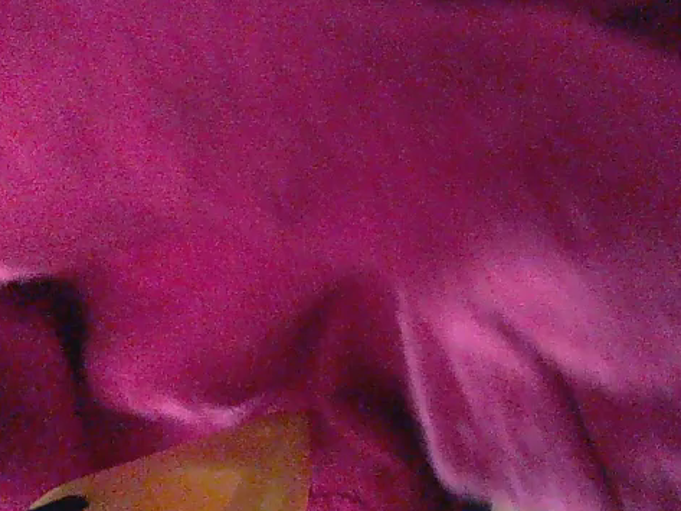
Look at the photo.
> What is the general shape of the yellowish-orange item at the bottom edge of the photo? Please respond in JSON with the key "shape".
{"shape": "roughly triangular"}
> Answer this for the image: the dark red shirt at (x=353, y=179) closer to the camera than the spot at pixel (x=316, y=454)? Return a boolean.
True
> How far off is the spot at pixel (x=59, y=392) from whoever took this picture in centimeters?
Approx. 9.0 cm.
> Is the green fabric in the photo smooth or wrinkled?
The fabric is wrinkled, but it is magenta, not green.
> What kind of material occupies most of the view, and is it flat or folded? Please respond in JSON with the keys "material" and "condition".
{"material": "fabric", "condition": "folded"}
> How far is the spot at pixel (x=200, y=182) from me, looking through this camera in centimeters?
Approx. 6.5 cm.
